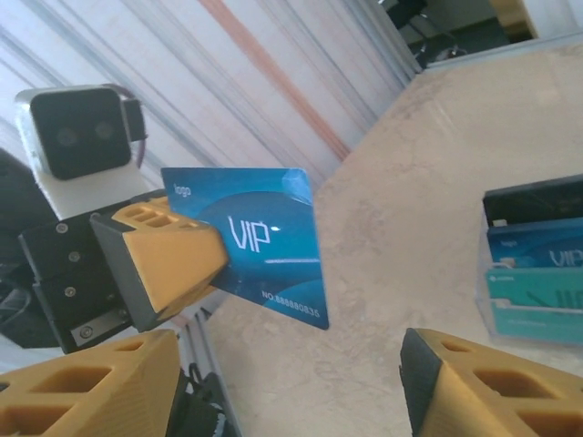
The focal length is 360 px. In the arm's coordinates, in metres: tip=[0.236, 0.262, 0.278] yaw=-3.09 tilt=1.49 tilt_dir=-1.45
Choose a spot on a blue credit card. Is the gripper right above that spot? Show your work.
Blue credit card: at (541, 243)
Spot straight below the gripper: below the picture
Offset right in the picture ≈ 0.091 m
Offset up in the picture ≈ 0.176 m
Picture right, in the arm's axes = (cos(yaw), sin(yaw)) = (cos(-3.09), sin(-3.09)) = (-0.999, -0.052)
Picture up, in the arm's axes = (-sin(yaw), cos(yaw)) = (0.052, -0.999)
Move = offset right × picture right + offset up × picture up = 0.091 × (-0.999, -0.052) + 0.176 × (0.052, -0.999) = (-0.082, -0.181) m
Goal = tip + move = (0.236, 0.262) + (-0.082, -0.181) = (0.154, 0.081) m
Distance to move = √((-0.082)² + (-0.181)²) = 0.199 m
Lined up (within 0.02 m)? 0.199 ≥ 0.02, so no
